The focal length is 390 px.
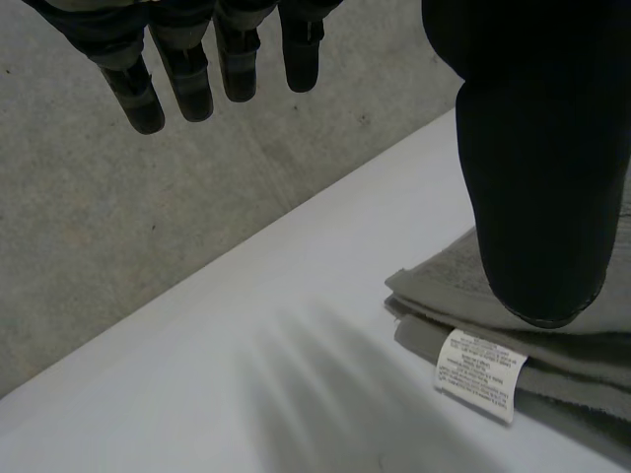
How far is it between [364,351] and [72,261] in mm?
489

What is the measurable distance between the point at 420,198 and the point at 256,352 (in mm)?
287

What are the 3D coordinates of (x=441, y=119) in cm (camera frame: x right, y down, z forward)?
(24.9, -24.0, 77.1)

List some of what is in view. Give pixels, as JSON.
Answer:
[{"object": "towel", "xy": [582, 366]}, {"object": "tag", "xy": [478, 372]}]

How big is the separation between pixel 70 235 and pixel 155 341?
22.2 centimetres

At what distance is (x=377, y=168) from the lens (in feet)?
2.26

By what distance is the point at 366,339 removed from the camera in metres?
0.34

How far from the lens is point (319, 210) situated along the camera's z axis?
63.9 centimetres

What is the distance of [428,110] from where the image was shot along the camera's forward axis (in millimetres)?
785

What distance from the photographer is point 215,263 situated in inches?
25.69

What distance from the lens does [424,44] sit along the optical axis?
2.484ft

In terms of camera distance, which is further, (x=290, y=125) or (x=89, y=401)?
(x=290, y=125)

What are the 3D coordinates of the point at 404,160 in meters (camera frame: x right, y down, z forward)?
(0.151, -0.137, 0.664)

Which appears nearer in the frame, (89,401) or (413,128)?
(89,401)

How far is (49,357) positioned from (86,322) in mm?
72

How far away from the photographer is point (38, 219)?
55.8 centimetres

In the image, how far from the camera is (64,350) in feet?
1.97

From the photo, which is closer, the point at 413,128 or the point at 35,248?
the point at 35,248
